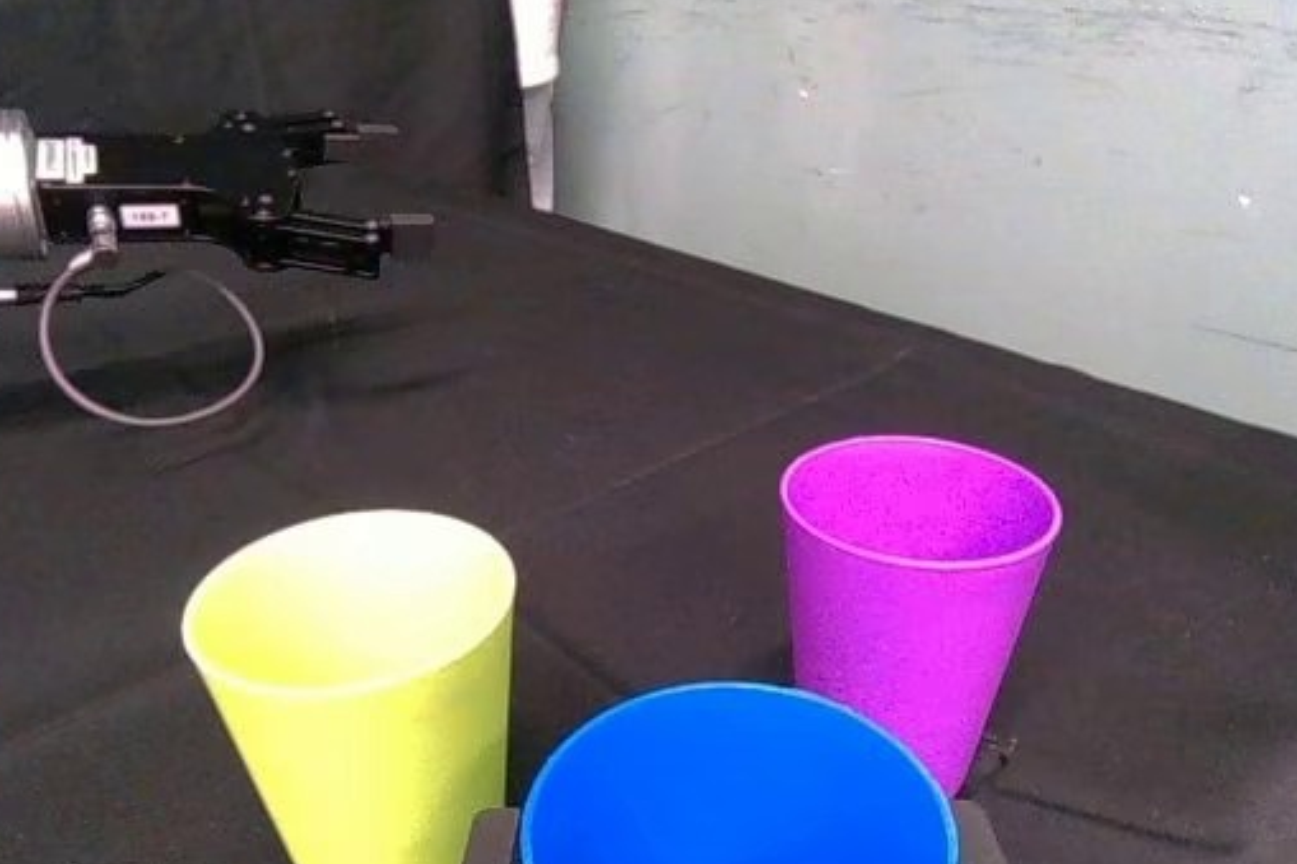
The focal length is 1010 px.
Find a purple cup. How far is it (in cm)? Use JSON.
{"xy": [918, 539], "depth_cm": 27.3}
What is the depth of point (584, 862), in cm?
17.4
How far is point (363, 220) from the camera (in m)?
0.41
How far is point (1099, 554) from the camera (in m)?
0.36
